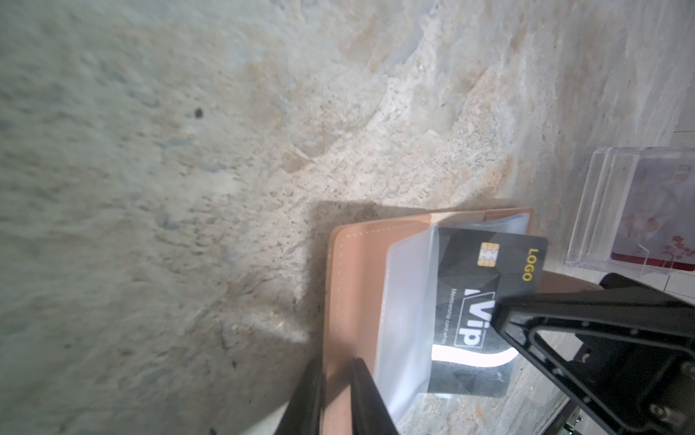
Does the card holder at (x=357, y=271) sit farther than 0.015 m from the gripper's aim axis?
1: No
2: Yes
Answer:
2
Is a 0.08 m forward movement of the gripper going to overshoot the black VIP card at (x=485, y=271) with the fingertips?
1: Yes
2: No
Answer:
1
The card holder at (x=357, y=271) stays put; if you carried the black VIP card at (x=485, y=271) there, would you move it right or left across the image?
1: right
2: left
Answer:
2
